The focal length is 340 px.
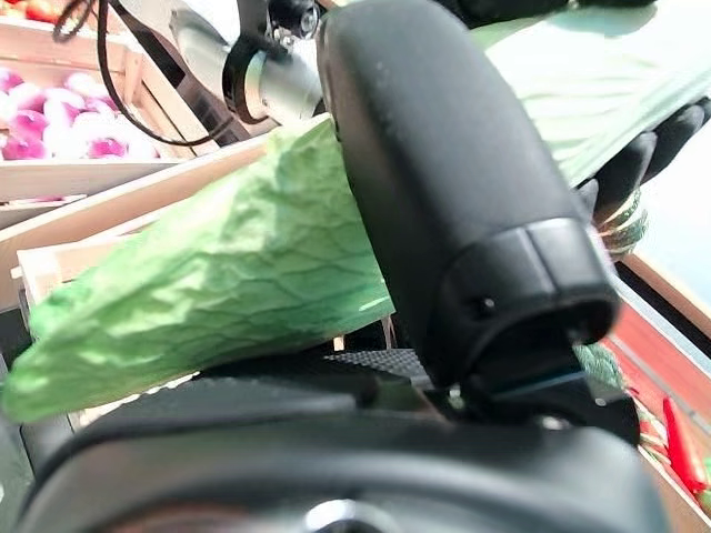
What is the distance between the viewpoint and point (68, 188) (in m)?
0.450

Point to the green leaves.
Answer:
[221, 278]
